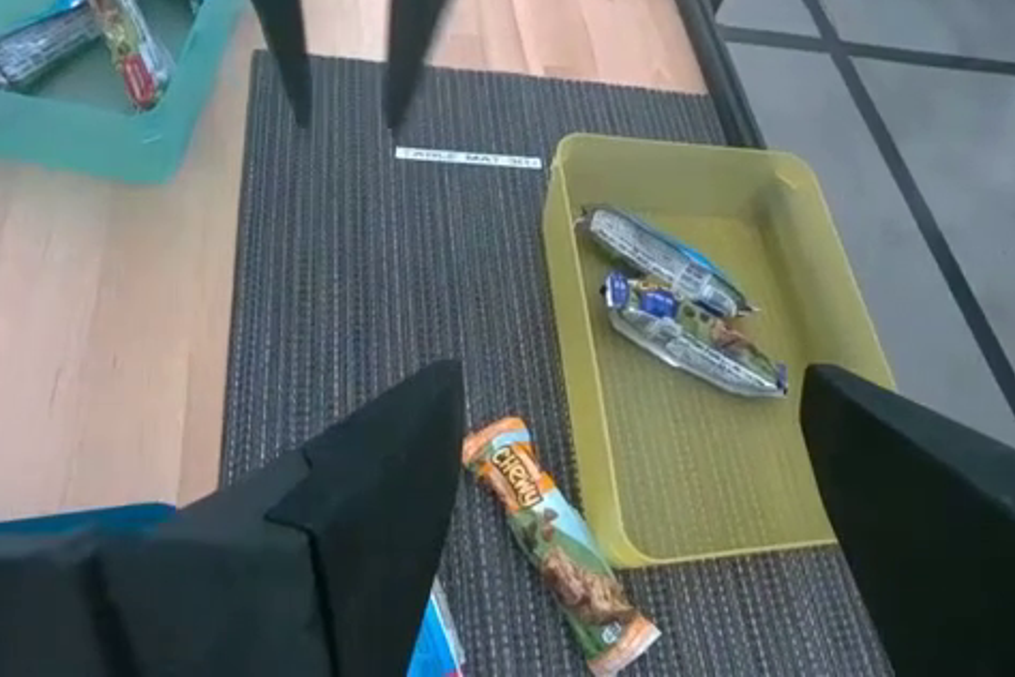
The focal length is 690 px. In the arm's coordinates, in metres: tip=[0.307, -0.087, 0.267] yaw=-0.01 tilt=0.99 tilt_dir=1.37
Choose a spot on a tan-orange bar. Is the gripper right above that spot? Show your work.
Tan-orange bar: at (553, 534)
Where the gripper would land: (430, 644)
Offset right in the image ≈ 0.053 m
Offset up in the image ≈ 0.049 m
Image right, in the arm's axes = (cos(yaw), sin(yaw)) = (cos(-0.01), sin(-0.01)) = (1.000, -0.010)
Image up, in the arm's axes = (-sin(yaw), cos(yaw)) = (0.010, 1.000)
Move = offset right · image right + offset up · image up = 0.053 · (1.000, -0.010) + 0.049 · (0.010, 1.000) = (0.053, 0.048) m
New position = tip + move = (0.307, -0.087) + (0.053, 0.048) = (0.360, -0.039) m
Length of the move = √(0.053² + 0.048²) = 0.072 m
Lined up (within 0.02 m)? 0.072 ≥ 0.02, so no
